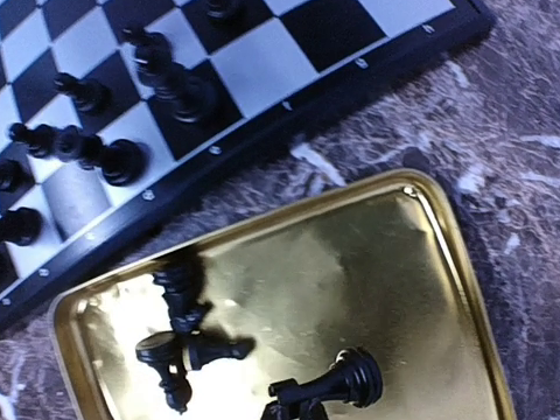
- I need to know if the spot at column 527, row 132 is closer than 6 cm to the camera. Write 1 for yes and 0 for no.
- 0
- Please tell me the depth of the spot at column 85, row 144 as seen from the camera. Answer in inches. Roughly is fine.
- 5 in
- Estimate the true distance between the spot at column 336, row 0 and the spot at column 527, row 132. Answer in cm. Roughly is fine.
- 10 cm
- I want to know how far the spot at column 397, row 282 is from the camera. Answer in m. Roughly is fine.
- 0.15 m
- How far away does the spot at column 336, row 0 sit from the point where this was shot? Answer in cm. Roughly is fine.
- 14 cm
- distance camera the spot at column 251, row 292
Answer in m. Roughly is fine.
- 0.15 m
